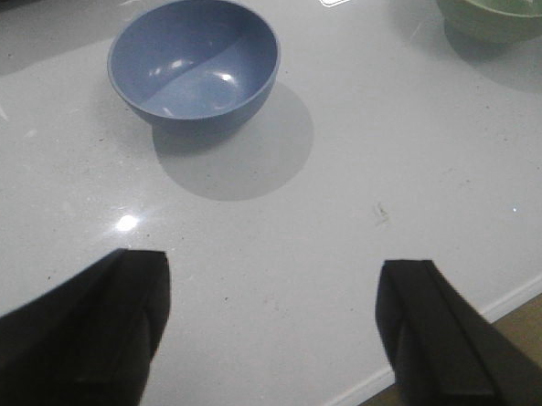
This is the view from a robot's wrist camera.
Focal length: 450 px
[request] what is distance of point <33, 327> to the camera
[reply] 7.7 cm.
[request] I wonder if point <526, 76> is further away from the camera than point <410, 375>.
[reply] Yes.
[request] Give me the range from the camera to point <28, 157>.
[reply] 37.7 cm.
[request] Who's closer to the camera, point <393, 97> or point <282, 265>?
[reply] Point <282, 265>.
